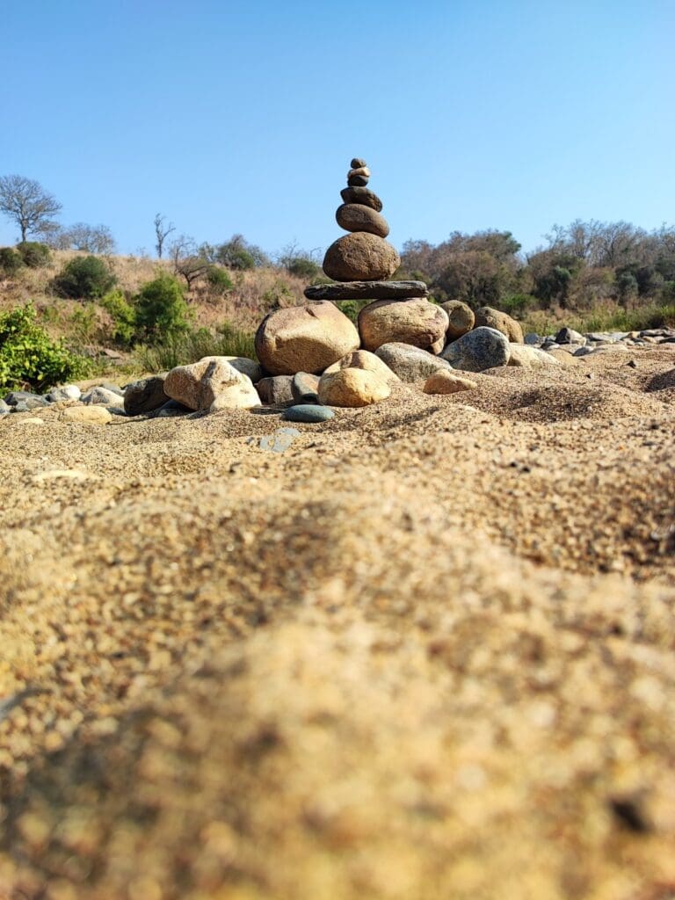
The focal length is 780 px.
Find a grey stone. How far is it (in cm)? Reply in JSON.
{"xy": [367, 291], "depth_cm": 204.5}
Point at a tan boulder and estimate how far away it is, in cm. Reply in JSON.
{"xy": [304, 338], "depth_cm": 177.3}
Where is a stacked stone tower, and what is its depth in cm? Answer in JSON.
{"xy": [363, 250], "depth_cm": 205.0}
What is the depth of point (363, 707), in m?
0.648
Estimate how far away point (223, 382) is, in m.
1.663
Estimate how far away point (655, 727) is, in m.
0.657
